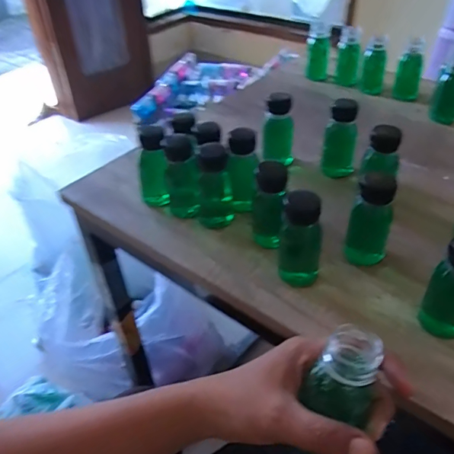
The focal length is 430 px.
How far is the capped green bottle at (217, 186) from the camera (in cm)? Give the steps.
Edge pixels: (213, 142), (216, 229)
Actual size ≈ 9.6 cm
Apparent size = √((216 - 213)² + (229 - 142)²) = 87 px
Depth = focal length × actual size / apparent size = 430 × 9.6 / 87 = 47.4 cm
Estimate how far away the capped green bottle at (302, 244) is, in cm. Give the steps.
Edge pixels: (306, 190), (295, 286)
Actual size ≈ 9.0 cm
Apparent size = √((306 - 295)² + (286 - 190)²) = 97 px
Depth = focal length × actual size / apparent size = 430 × 9.0 / 97 = 39.9 cm
